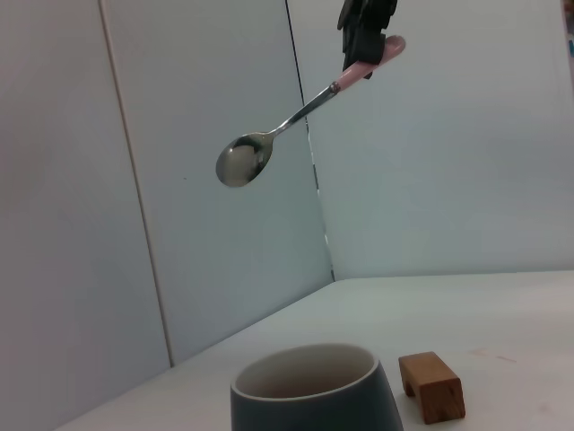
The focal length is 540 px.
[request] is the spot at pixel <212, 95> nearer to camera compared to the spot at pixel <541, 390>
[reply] No.
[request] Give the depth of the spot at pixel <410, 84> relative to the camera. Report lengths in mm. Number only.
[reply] 815
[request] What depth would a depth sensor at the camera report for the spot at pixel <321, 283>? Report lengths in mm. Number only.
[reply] 926
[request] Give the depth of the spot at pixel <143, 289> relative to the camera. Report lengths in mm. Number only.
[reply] 614
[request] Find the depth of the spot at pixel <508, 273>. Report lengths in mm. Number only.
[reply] 779
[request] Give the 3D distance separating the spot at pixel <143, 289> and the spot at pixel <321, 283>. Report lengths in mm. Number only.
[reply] 385
